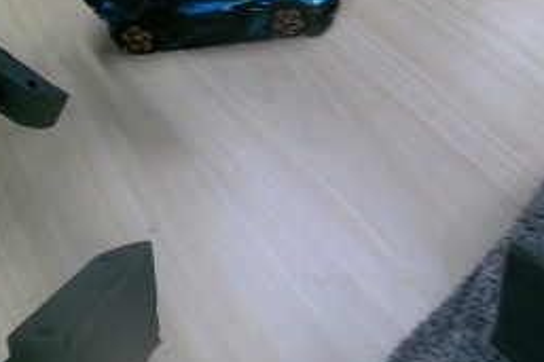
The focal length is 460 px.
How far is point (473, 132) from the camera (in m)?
0.228
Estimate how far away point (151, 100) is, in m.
0.261
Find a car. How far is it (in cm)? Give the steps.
Position in the image: (161, 17)
Edges: (104, 20), (331, 20)
Apparent size = 331 - 104 = 227 px
Actual size: about 13.2 cm
Distance = focal length * actual size / apparent size = 460 * 13.2 / 227 = 26.7 cm
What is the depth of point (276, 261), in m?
0.200
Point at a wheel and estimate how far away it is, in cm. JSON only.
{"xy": [136, 41], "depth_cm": 27.6}
